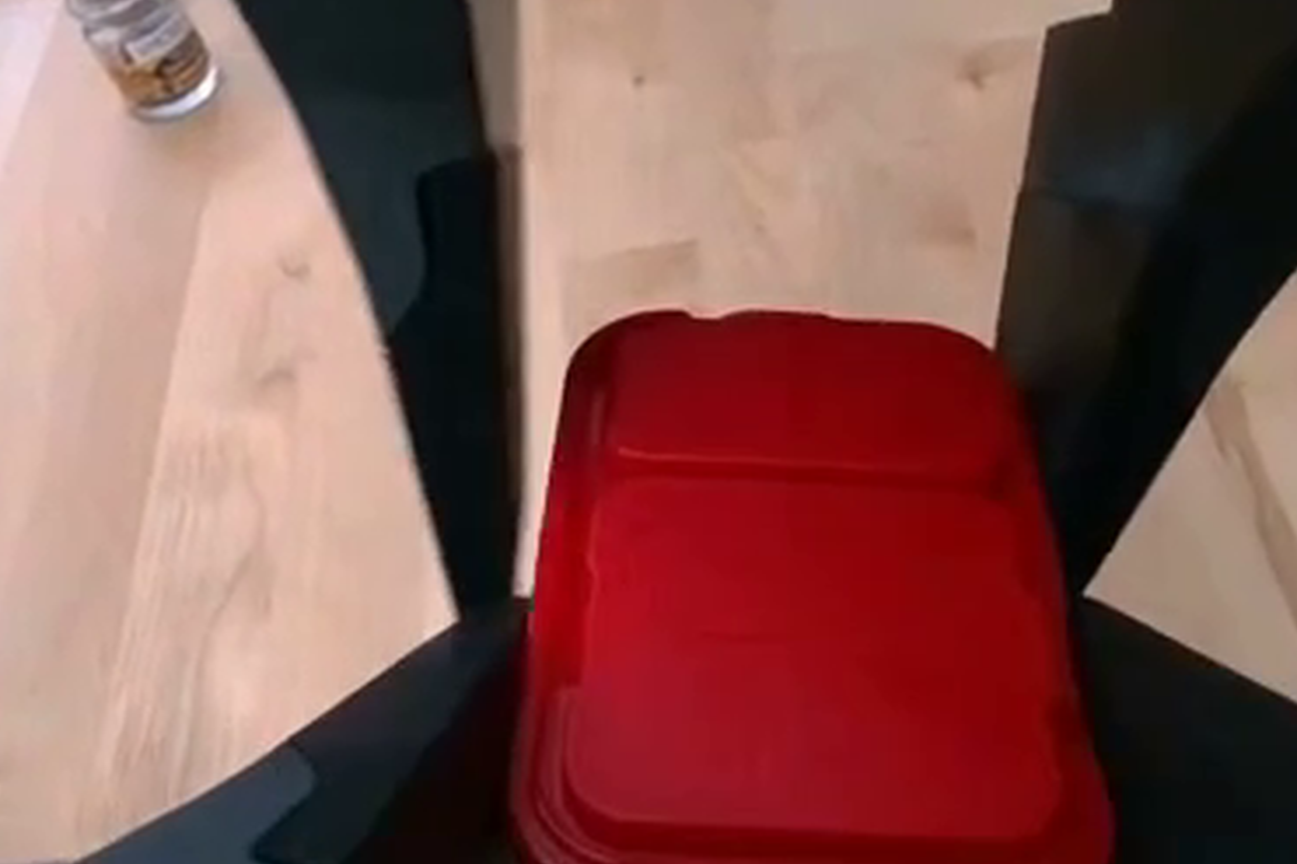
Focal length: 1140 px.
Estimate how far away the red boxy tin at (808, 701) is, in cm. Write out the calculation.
Real span ≈ 4.3 cm
Edges: (526, 701), (1075, 701)
Span in the image = 1075 - 526 = 549 px
Distance from the camera = focal length * real span / span in the image = 1140 * 4.3 / 549 = 8.9 cm
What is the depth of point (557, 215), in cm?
41.6
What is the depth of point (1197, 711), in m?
0.080
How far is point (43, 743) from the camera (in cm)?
32.0
